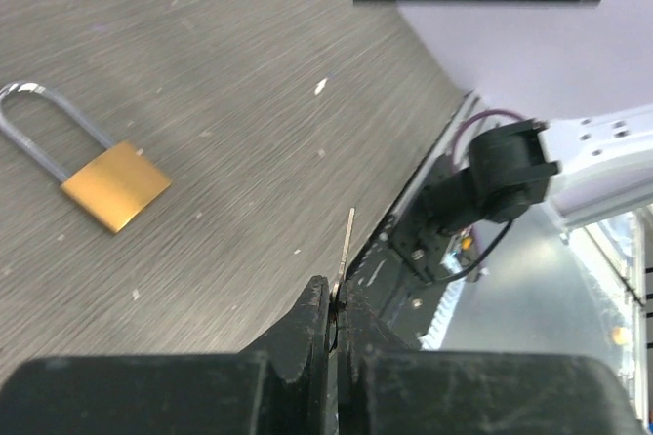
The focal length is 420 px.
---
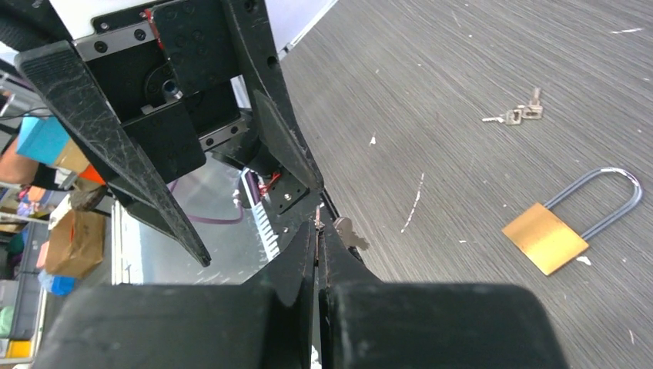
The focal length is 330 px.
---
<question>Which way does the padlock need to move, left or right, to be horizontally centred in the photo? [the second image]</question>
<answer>left</answer>
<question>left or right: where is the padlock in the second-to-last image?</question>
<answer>left</answer>
